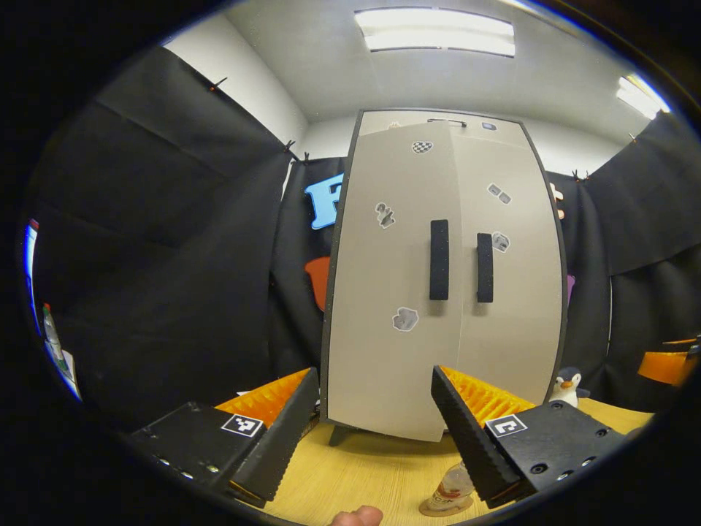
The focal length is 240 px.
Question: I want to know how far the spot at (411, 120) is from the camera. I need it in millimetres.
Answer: 514

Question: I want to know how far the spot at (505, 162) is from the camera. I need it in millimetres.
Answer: 384

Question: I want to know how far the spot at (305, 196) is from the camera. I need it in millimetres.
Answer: 1160

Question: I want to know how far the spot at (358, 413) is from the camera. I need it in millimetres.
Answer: 343

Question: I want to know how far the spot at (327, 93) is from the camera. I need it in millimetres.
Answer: 1611

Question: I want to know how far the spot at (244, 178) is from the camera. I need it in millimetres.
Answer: 901

